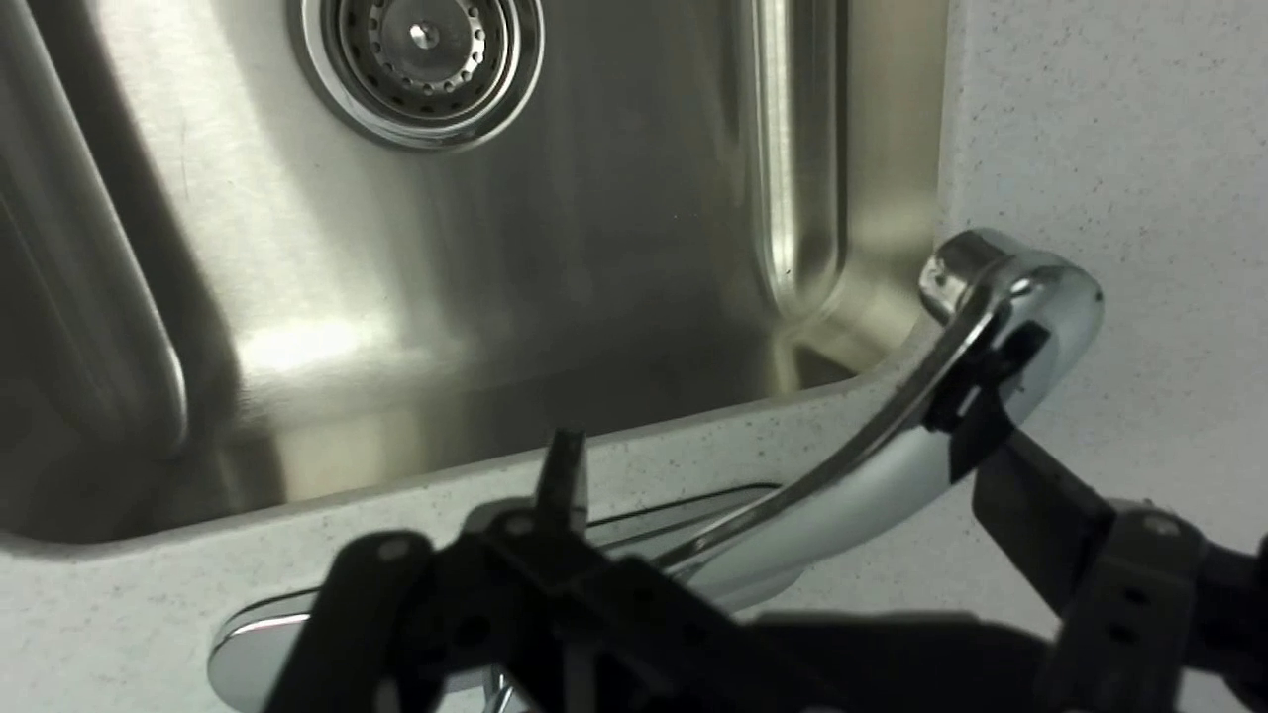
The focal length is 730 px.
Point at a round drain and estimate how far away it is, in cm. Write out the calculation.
Pixel: (424, 62)
Opposite edges: (312, 74), (537, 74)
Size in the image = 537 − 312 = 225 px
Physical size ≈ 11.5 cm
Distance = focal length × physical size ÷ size in the image = 730 × 11.5 ÷ 225 = 37.3 cm
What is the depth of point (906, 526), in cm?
35.3
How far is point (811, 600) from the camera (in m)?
0.36
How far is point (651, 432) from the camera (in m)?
0.30
